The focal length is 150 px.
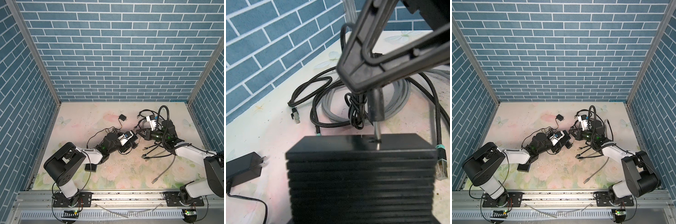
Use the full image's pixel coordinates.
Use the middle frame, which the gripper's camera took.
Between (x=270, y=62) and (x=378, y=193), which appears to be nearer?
(x=378, y=193)

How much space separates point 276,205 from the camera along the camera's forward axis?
0.23 m

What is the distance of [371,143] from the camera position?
0.219 ft

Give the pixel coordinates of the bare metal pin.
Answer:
(377, 132)

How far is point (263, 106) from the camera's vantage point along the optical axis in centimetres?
44.1

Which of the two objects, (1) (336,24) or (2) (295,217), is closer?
(2) (295,217)

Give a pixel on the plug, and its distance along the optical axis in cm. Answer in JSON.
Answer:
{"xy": [376, 104], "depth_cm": 7.1}

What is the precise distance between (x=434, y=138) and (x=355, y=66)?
0.21m

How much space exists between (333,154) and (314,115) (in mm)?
239

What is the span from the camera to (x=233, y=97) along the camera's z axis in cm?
45.9

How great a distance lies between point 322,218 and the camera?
66 millimetres

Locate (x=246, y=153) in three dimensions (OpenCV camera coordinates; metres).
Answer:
(-0.177, 0.078, 0.332)

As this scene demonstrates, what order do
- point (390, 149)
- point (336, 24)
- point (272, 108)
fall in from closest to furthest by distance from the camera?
point (390, 149) → point (272, 108) → point (336, 24)

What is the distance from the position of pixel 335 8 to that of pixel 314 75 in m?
0.32

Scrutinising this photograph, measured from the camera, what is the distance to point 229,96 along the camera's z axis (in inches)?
17.88

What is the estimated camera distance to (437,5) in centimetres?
7.5

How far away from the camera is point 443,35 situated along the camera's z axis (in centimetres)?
5.8

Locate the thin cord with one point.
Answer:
[356,112]

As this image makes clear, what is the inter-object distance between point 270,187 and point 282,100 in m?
0.23

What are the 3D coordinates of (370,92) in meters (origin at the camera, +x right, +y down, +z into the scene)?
(0.016, -0.008, 0.073)

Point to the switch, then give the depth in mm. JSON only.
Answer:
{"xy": [362, 188], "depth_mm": 62}
